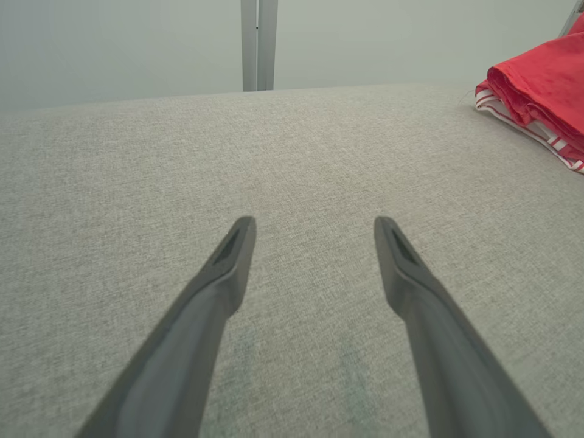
Estimate depth: pixel x=309, y=405.
Answer: 12.3 cm
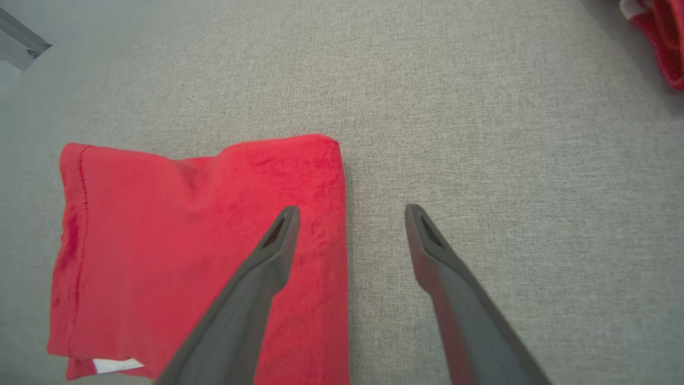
Estimate depth: pixel x=118, y=302.
Answer: 17.4 cm
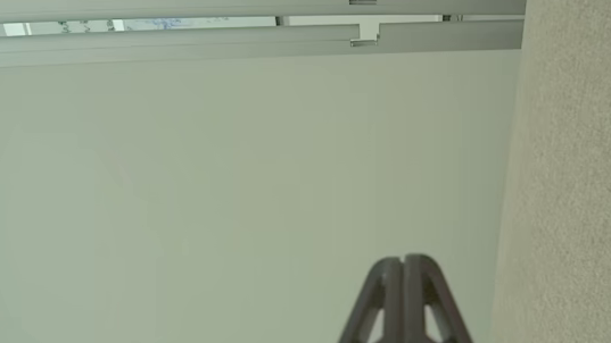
Estimate depth: pixel x=294, y=334.
Answer: 97.1 cm
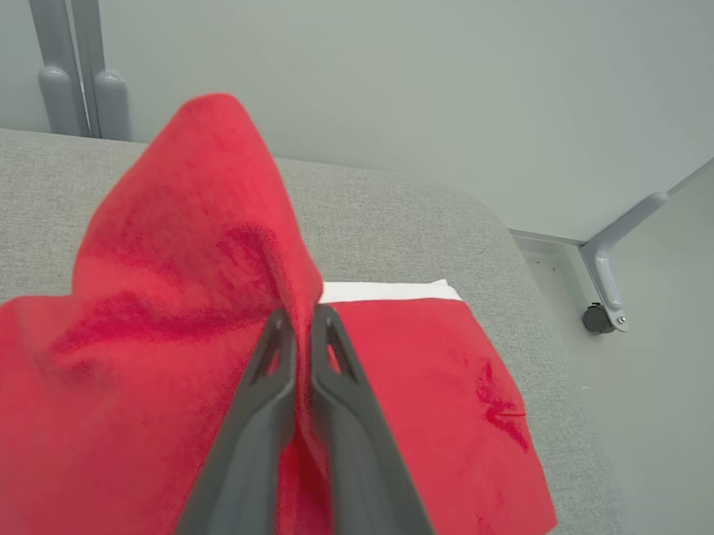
Estimate depth: pixel x=79, y=59.
Answer: 50.6 cm
